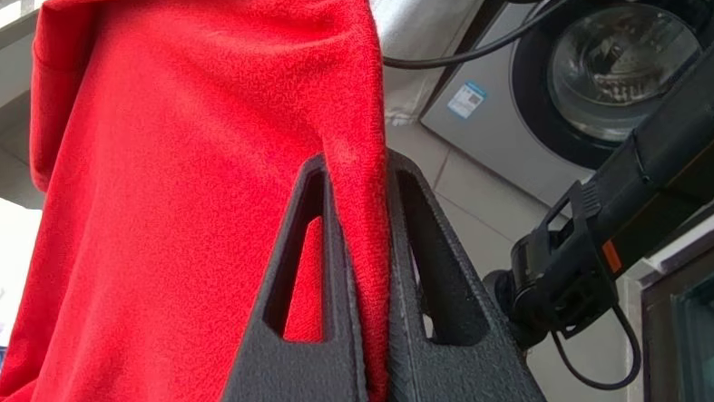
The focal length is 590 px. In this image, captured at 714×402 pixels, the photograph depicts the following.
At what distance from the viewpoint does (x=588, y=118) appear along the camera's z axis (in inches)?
61.53

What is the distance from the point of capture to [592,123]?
155.2cm

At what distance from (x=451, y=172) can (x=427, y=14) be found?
2.875ft

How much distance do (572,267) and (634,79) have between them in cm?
125.9

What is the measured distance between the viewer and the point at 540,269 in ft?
1.861

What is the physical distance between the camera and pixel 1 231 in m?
0.610

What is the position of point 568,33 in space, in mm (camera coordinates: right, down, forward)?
(503, -404, 1452)

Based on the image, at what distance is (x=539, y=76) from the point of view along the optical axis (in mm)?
1480

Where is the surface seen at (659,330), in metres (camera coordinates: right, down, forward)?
(0.790, 0.341, 1.623)

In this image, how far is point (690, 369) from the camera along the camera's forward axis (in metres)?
1.511

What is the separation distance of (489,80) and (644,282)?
0.770 meters

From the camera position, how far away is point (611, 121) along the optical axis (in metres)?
1.563

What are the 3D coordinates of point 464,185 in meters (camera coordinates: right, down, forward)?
(0.295, -0.044, 1.673)

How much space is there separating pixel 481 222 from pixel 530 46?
1.525 ft

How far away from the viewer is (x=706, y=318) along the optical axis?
160.6 centimetres

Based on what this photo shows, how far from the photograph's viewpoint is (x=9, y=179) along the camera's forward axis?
1.064 m
